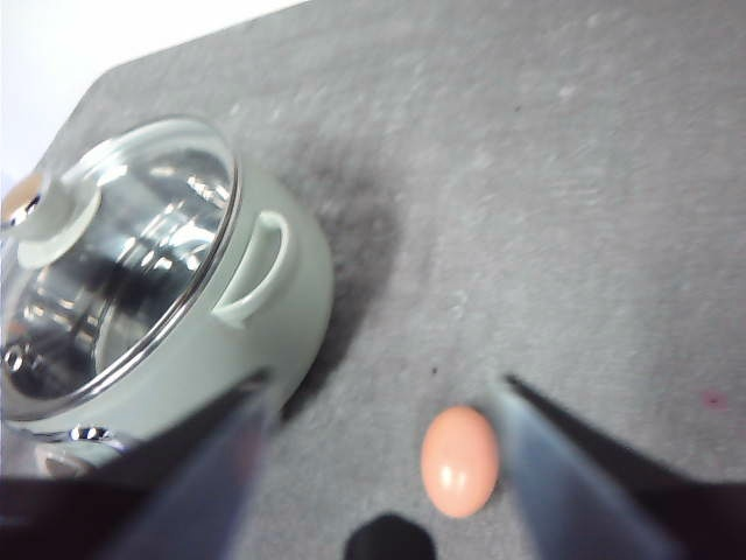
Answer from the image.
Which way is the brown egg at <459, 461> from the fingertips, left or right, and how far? Right 4.2 cm
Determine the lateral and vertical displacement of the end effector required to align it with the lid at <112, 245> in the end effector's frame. Left 21.6 cm, then down 5.6 cm
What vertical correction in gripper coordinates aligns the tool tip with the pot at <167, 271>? Down 8.2 cm
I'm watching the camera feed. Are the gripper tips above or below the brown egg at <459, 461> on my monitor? Above
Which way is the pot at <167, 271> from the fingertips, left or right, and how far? Left 17.9 cm
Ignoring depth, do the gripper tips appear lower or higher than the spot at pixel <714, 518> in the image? Higher
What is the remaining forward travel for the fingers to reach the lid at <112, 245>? 29.0 cm
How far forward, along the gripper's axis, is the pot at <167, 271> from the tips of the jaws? 29.9 cm
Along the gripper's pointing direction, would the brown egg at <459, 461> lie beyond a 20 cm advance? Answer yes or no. No
